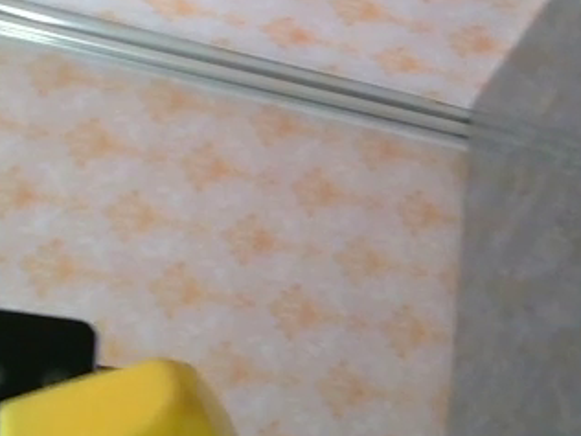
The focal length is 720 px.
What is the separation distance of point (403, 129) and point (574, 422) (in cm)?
48.7

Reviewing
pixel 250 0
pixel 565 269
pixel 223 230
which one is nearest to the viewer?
pixel 565 269

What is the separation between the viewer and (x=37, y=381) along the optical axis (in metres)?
0.223

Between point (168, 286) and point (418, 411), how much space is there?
0.292 meters

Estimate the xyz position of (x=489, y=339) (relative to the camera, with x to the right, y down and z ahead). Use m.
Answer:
(0.172, 0.105, 0.604)

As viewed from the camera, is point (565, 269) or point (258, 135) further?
point (258, 135)

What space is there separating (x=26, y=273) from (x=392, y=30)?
0.441 metres

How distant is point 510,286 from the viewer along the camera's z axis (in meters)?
0.582

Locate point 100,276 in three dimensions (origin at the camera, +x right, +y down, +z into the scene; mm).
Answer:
(-189, 60, 767)

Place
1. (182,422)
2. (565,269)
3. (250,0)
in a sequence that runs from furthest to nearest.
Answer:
(250,0) > (565,269) > (182,422)

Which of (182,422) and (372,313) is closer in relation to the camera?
(182,422)

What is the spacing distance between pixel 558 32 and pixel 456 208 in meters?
0.295

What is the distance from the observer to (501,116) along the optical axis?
2.261 ft

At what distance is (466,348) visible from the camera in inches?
25.94

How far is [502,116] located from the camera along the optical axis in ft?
2.240

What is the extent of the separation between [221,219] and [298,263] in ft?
0.315

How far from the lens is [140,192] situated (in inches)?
31.55

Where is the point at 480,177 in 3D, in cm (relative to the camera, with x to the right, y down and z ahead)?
(19.5, -4.2, 72.0)

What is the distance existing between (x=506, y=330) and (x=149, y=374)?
0.478 metres

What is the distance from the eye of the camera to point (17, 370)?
222 mm

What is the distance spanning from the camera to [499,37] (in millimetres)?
709

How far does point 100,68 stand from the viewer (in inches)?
33.10

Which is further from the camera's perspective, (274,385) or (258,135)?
(258,135)
